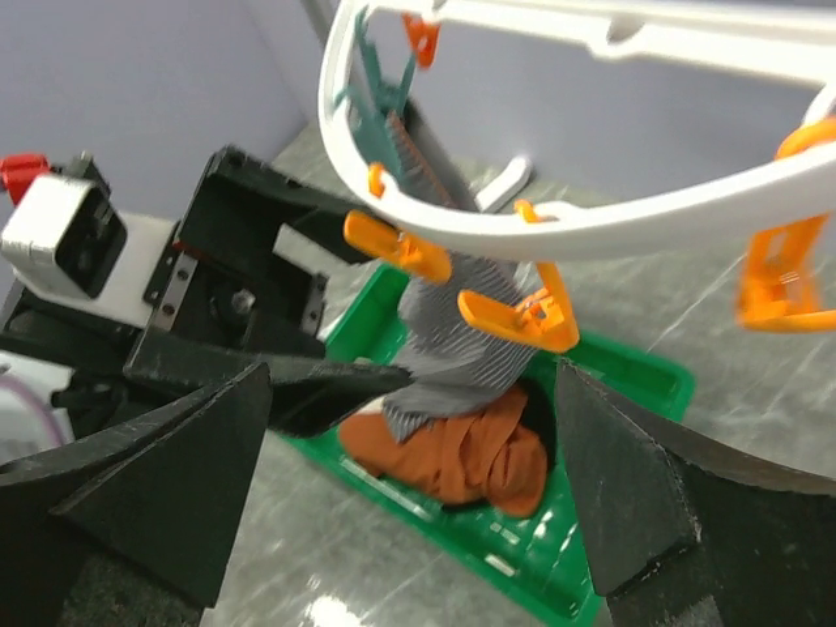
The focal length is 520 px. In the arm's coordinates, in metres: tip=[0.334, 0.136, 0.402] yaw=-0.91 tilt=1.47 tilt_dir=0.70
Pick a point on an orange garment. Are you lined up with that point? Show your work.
Orange garment: pixel (477, 456)
Going straight down, the gripper lands at: (560, 562)
Error right in the image ~ -0.064 m
Error up in the image ~ 0.093 m
Image right, in the arm's axes = (cos(yaw), sin(yaw)) = (cos(-0.91), sin(-0.91)) = (0.614, -0.790)
Image up, in the arm's axes = (-sin(yaw), cos(yaw)) = (0.790, 0.614)
Move = error right * image right + error up * image up = -0.064 * (0.614, -0.790) + 0.093 * (0.790, 0.614) = (0.034, 0.108) m
Goal = tip + move = (0.334, 0.136) + (0.034, 0.108) = (0.368, 0.244) m
Distance to move = sqrt(0.034**2 + 0.108**2) = 0.113 m
Lined up (within 0.02 m)? 0.113 >= 0.02, so no
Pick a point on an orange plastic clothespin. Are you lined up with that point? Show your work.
Orange plastic clothespin: pixel (425, 260)
Going straight down, the gripper lands at: (560, 562)
Error right in the image ~ -0.015 m
Error up in the image ~ 0.089 m
Image right, in the arm's axes = (cos(yaw), sin(yaw)) = (cos(-0.91), sin(-0.91)) = (0.614, -0.790)
Image up, in the arm's axes = (-sin(yaw), cos(yaw)) = (0.790, 0.614)
Move = error right * image right + error up * image up = -0.015 * (0.614, -0.790) + 0.089 * (0.790, 0.614) = (0.061, 0.066) m
Goal = tip + move = (0.334, 0.136) + (0.061, 0.066) = (0.395, 0.202) m
Distance to move = sqrt(0.061**2 + 0.066**2) = 0.090 m
Lined up (within 0.02 m)? 0.090 >= 0.02, so no
